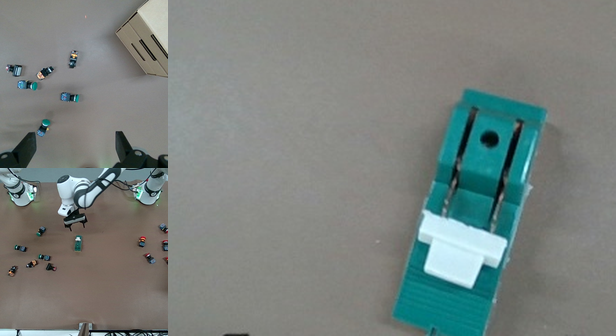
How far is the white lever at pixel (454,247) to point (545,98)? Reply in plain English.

That's roughly 10.8 cm.

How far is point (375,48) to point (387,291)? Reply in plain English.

That's roughly 13.8 cm.

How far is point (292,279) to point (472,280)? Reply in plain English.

That's roughly 11.0 cm.

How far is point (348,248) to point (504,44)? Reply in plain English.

That's roughly 14.3 cm.

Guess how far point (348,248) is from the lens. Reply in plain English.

Point (348,248) sits about 29.1 cm away.

